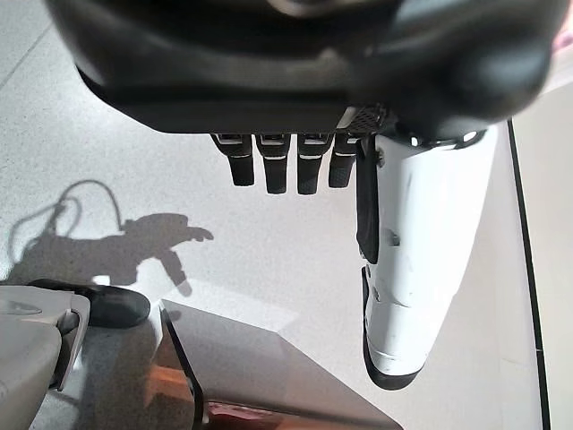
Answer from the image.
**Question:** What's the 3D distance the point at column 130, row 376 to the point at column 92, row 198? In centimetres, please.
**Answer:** 32.1 centimeters

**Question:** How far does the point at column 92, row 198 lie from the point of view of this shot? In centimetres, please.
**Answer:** 52.3 centimeters

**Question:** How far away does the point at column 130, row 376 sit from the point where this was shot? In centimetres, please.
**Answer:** 50.2 centimeters

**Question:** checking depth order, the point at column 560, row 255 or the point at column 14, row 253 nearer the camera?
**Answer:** the point at column 14, row 253

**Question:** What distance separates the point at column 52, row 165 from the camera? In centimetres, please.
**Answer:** 50.2 centimeters

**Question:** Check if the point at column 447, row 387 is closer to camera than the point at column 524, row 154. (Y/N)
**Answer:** Y

